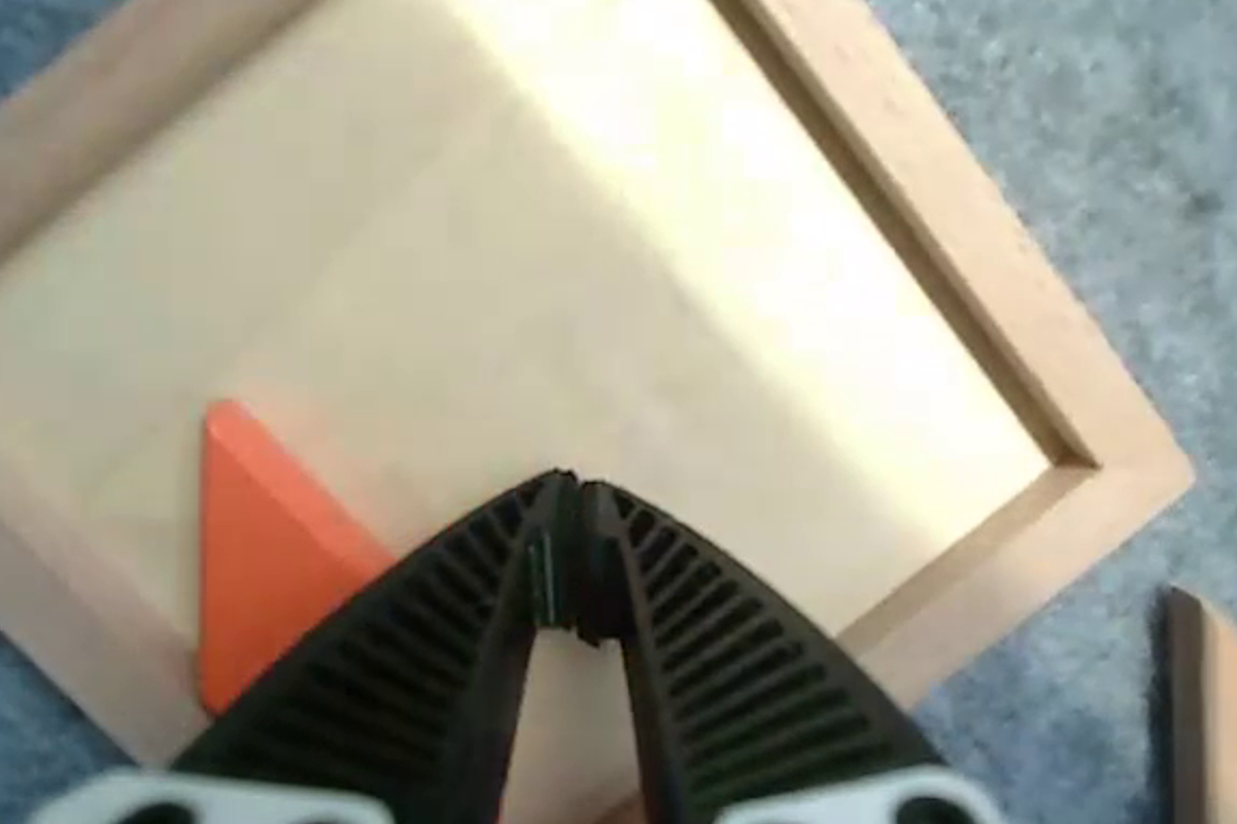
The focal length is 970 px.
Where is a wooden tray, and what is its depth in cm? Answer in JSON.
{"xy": [513, 155], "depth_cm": 11.3}
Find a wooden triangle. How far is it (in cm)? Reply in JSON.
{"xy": [282, 551], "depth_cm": 11.1}
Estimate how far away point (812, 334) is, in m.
0.119
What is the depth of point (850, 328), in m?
0.119
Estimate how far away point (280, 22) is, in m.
0.105
